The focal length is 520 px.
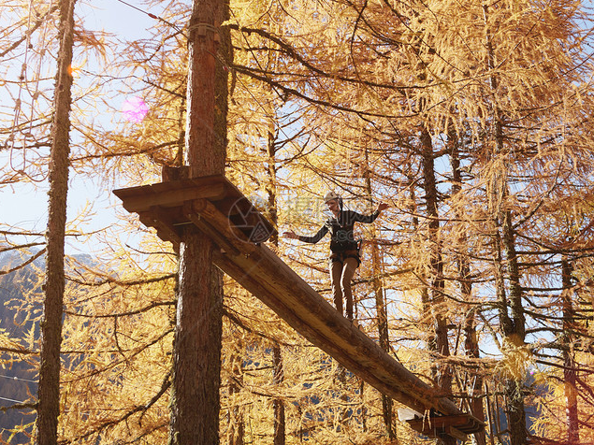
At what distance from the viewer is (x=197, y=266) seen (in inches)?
185

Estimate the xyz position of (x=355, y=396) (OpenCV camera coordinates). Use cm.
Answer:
(118, 349, 1034)

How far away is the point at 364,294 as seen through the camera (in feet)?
36.2

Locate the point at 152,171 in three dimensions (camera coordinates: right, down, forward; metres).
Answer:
(-2.63, -0.93, 9.46)

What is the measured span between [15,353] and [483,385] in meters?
7.81

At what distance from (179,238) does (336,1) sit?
310 centimetres

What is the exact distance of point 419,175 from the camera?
11583mm

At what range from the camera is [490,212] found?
780 cm

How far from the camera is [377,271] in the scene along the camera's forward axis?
10.7 metres

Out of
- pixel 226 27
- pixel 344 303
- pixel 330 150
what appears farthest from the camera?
pixel 330 150

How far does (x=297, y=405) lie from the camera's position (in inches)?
409

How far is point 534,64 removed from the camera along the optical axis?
7.07 meters

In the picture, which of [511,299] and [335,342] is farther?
[511,299]

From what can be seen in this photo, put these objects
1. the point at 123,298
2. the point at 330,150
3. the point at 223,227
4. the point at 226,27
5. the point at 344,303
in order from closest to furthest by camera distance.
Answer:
the point at 223,227
the point at 226,27
the point at 344,303
the point at 123,298
the point at 330,150

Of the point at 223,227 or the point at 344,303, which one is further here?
the point at 344,303

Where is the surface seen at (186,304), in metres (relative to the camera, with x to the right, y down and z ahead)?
(-0.97, 0.72, 4.55)

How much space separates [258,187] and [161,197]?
17.2ft

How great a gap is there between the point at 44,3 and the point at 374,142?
667cm

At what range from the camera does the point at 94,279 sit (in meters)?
8.44

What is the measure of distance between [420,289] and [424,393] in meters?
3.83

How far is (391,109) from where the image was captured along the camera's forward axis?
8.24 m

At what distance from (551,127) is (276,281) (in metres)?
5.14

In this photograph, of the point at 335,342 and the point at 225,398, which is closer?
the point at 335,342
